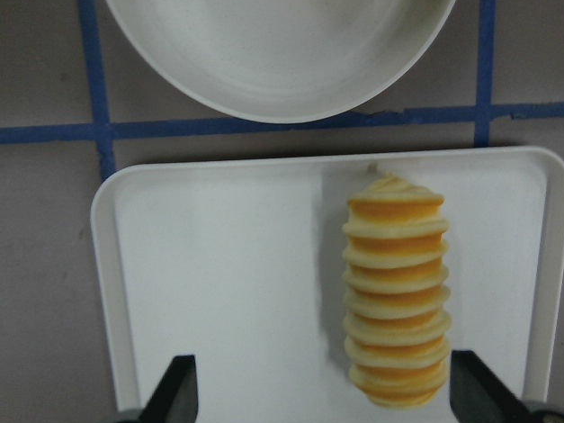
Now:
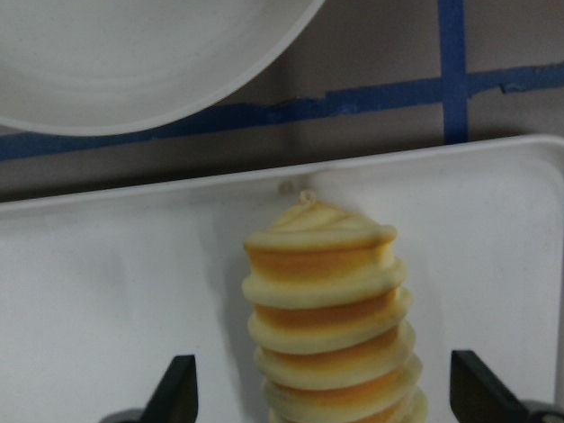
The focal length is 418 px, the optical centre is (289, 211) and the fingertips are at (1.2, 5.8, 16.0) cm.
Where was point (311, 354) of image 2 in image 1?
[391, 269]
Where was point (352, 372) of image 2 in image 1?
[414, 282]
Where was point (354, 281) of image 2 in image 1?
[422, 223]
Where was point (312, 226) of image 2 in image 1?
[396, 189]
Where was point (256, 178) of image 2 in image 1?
[358, 159]
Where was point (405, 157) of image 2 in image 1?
[450, 153]
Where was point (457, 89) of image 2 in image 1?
[484, 114]
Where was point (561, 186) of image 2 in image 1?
[544, 182]
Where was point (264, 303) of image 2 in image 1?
[363, 236]
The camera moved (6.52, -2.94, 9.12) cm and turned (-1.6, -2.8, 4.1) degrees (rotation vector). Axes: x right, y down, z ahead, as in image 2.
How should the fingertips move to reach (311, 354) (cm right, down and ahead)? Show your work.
In image 1: (391, 269)
Lens distortion: small
Without the rotation = (391, 269) rotated by (1.6, 2.8, -4.1) degrees = (416, 250)
Shift in x = 416 − 311 = 105 px
Pixels from centre = 416 − 289 = 127 px
Depth = (focal length × move right − pixels from centre × move ahead) / shift = (418 × 6.52 − 127 × 9.12) / 105 = (2725.36 − 1158.24) / 105 = 1567.12 / 105 = 14.9 cm
Right of the camera = (x − centre x) × depth / focal length = (311 − 289) × 14.9 / 418 = 0.8 cm
Down from the camera = (y − centre y) × depth / focal length = (354 − 211) × 14.9 / 418 = 5.1 cm
Offset = (right, down, depth) − fingertips = (0.8, 5.1, 14.9) − (1.2, 5.8, 16.0) = (-0.4, -0.7, -1.1) cm
Between the fingers? yes
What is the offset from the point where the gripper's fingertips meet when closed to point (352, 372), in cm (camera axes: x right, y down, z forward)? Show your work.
In image 1: (414, 282)
Lens distortion: small
Without the rotation = (414, 282) rotated by (1.6, 2.8, -4.1) degrees = (440, 261)
Shift in y = 261 − 372 = -111 px
Pixels from centre = 261 − 211 = 50 px
Depth = (focal length × move down − pixels from centre × move ahead) / shift = (418 × (-2.94) − 50 × 9.12) / (-111) = (-1228.92 − 456) / (-111) = -1684.92 / (-111) = 15.2 cm
Right of the camera = (x − centre x) × depth / focal length = (352 − 289) × 15.2 / 418 = 2.3 cm
Down from the camera = (y − centre y) × depth / focal length = (372 − 211) × 15.2 / 418 = 5.9 cm
Offset = (right, down, depth) − fingertips = (2.3, 5.9, 15.2) − (1.2, 5.8, 16.0) = (1.1, 0.1, -0.8) cm
Between the fingers? yes
